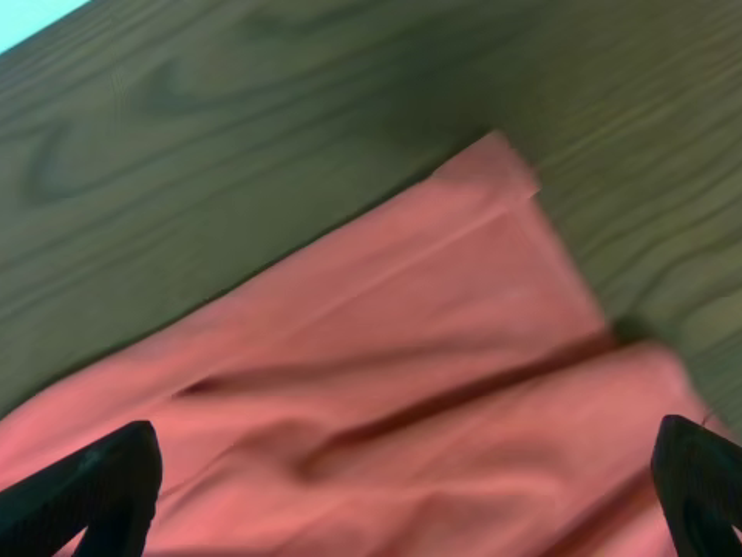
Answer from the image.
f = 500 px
axial distance tip to the cloth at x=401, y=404 (centimetres): 13.9
